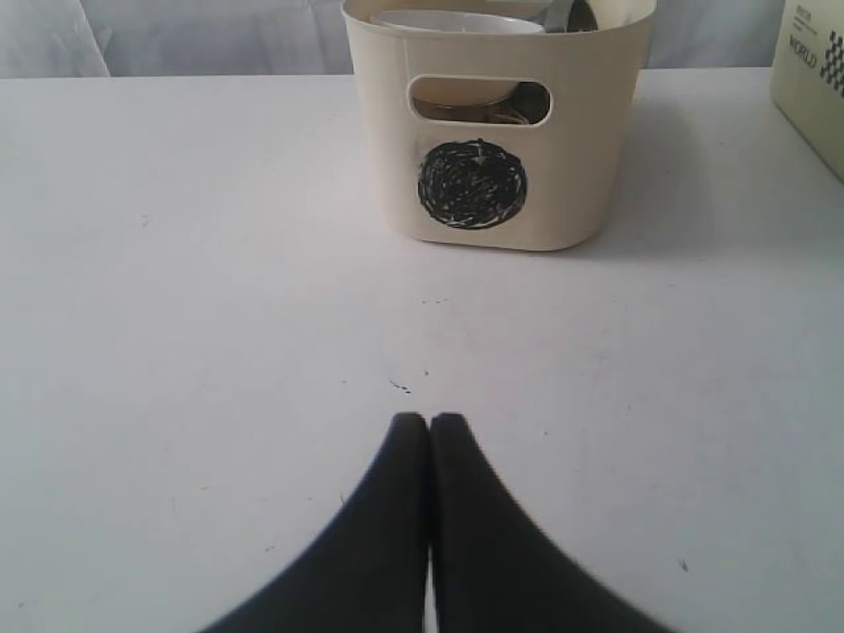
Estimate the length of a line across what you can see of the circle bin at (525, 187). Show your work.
True span ≈ 15.2 cm
Edges: (364, 125), (625, 125)
Span in pixels = 625 − 364 = 261 px
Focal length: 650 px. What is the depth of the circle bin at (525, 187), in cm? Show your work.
Depth = focal length × true span / span in pixels = 650 × 15.2 / 261 = 37.9 cm
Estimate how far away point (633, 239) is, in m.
0.43
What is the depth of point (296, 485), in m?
0.29
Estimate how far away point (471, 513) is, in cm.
8.2
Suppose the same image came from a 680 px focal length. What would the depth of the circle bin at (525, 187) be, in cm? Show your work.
Depth = focal length × true span / span in pixels = 680 × 15.2 / 261 = 39.6 cm
